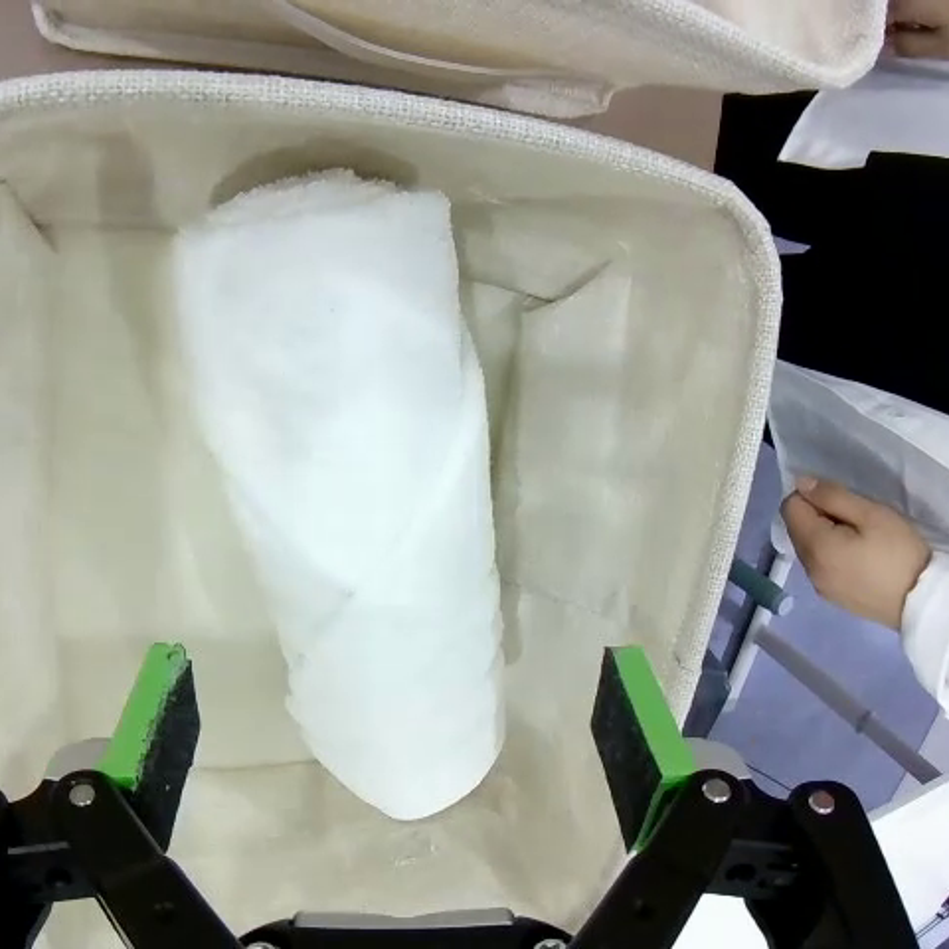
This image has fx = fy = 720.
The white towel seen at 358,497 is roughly 7.7 centimeters across.
